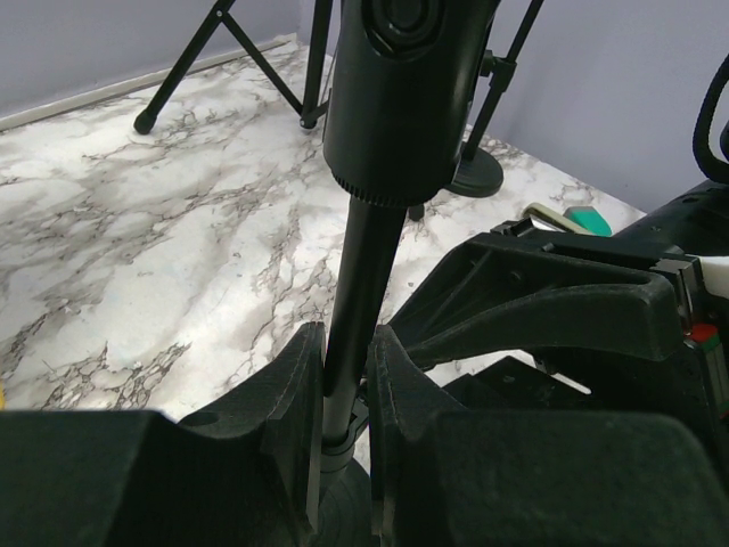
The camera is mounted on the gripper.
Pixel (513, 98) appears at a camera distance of 67.9 centimetres.
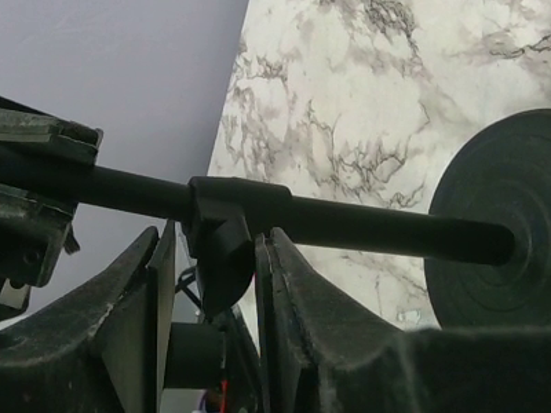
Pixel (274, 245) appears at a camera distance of 12.6 centimetres.
